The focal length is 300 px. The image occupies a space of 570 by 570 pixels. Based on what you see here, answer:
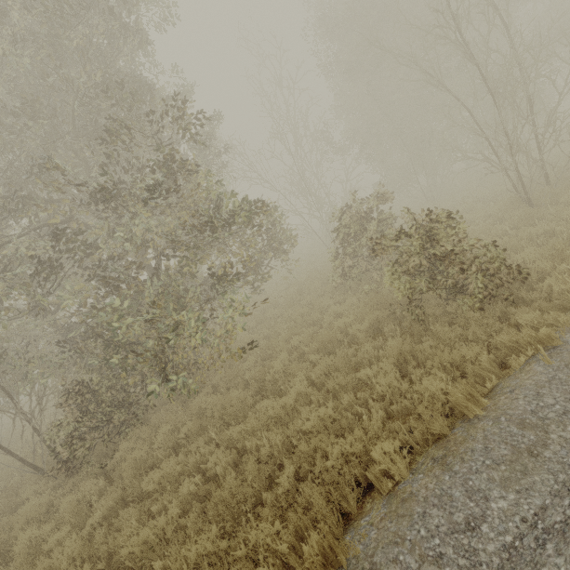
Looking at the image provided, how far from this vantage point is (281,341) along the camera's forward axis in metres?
8.64

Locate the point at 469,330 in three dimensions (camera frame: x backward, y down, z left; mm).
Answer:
(-5525, 837, -3381)

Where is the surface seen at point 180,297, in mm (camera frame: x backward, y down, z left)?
(-8002, 327, 2817)

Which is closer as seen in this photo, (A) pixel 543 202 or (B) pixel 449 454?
(B) pixel 449 454

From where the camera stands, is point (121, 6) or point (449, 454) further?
point (121, 6)

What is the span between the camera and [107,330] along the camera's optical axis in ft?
27.5

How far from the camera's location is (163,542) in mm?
4637

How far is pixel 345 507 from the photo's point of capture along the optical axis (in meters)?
3.93

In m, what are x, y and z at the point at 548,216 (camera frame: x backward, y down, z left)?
(-8.78, -2.01, -7.68)

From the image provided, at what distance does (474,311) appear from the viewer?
226 inches

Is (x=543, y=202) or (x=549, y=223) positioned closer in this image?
(x=549, y=223)

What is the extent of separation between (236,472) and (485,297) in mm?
5884

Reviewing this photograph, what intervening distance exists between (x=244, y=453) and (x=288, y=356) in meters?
2.75

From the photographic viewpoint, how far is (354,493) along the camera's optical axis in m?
3.84

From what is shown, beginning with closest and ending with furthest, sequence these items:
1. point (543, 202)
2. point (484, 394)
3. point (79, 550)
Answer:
point (484, 394) → point (79, 550) → point (543, 202)

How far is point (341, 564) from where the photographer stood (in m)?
3.03

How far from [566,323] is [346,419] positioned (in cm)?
361

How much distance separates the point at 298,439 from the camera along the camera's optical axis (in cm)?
525

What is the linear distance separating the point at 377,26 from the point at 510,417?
67.9 feet

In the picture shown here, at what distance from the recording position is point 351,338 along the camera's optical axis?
7983 mm

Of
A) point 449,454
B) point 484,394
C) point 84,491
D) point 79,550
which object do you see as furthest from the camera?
point 84,491

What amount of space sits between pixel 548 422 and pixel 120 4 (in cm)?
1316

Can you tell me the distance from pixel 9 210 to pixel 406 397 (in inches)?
377
